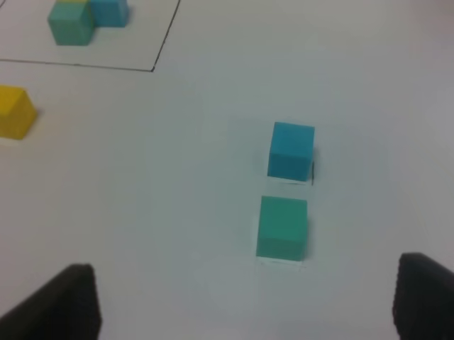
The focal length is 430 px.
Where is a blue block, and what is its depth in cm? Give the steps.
Location: (291, 148)
Endpoints: (288, 179), (295, 125)
Apparent size = sqrt((295 - 288)^2 + (179 - 125)^2) = 54 px
Actual size: about 5.5 cm
Depth = focal length * actual size / apparent size = 430 * 5.5 / 54 = 43.8 cm
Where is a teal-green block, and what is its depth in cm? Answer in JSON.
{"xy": [283, 227], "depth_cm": 36.1}
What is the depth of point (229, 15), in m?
0.617
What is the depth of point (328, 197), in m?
0.425
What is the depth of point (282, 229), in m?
0.361
